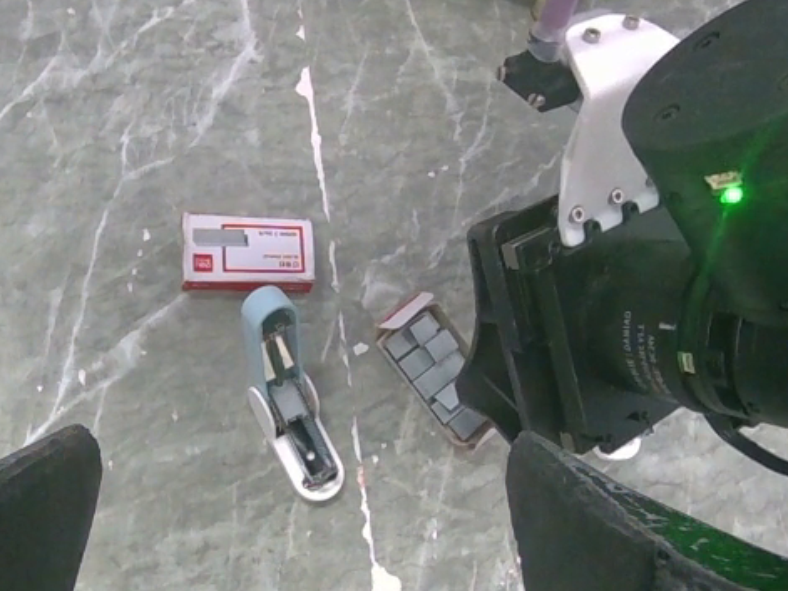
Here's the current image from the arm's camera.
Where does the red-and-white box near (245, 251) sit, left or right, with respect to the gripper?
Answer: Left, I think.
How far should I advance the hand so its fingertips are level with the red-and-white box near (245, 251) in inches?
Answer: Around 8 inches to go.
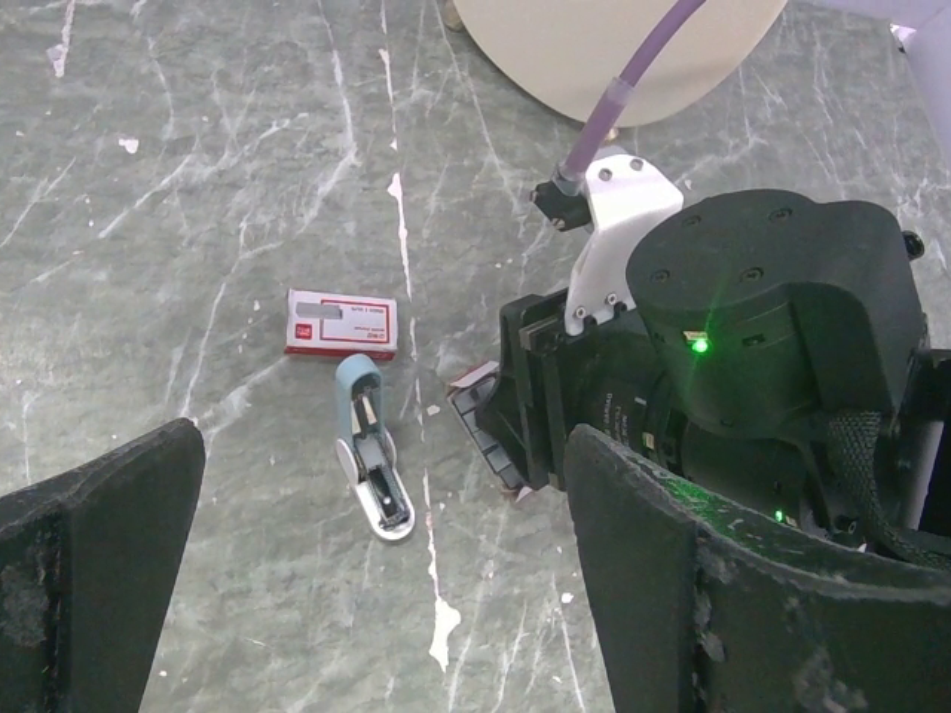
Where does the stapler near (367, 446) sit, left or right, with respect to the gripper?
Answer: Left, I think.
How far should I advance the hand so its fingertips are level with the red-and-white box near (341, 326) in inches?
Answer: Around 7 inches to go.
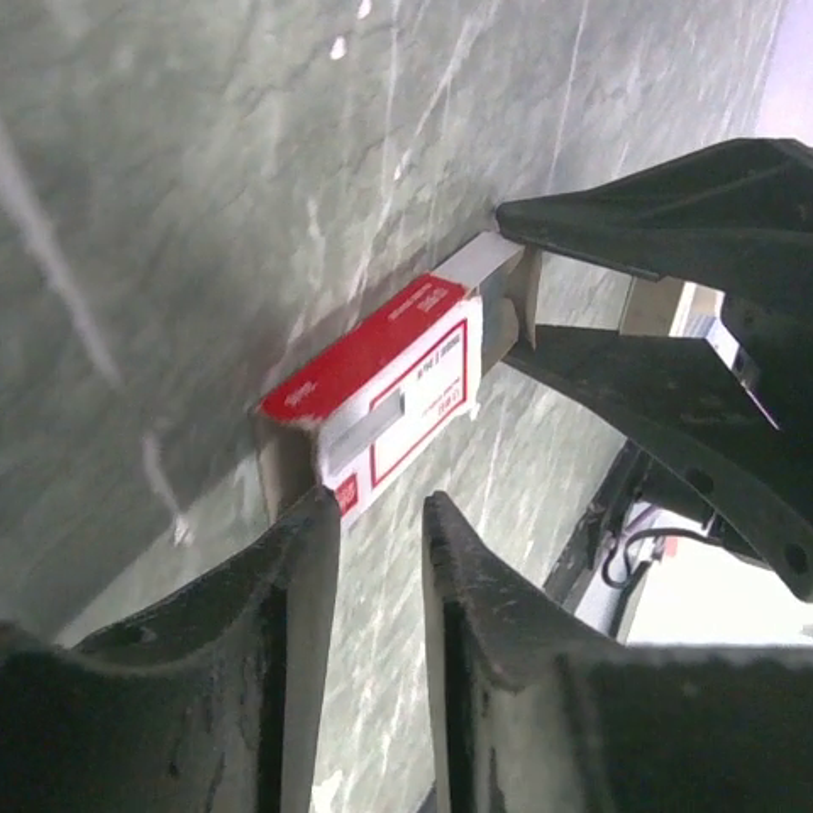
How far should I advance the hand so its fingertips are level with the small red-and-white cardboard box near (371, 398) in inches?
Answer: Around 1 inch to go.
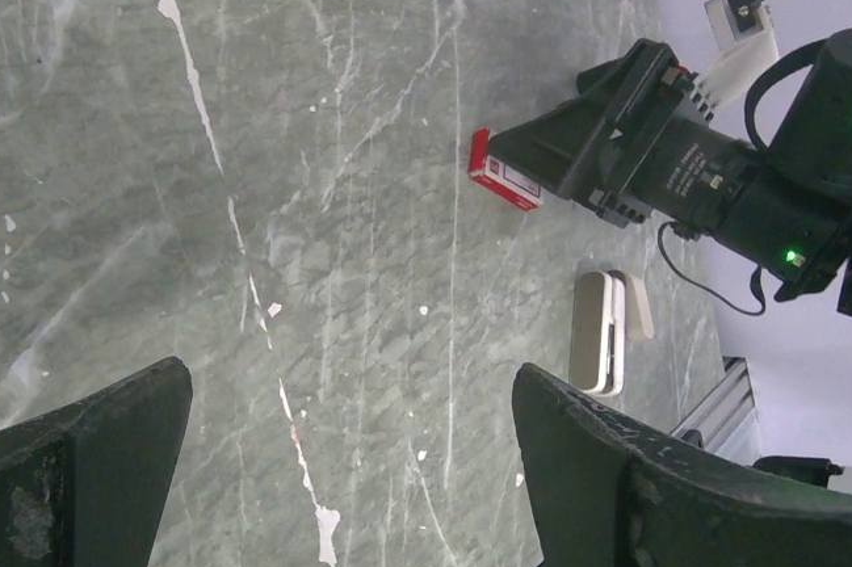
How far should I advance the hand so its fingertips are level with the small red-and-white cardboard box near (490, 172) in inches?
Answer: Around 10 inches to go.
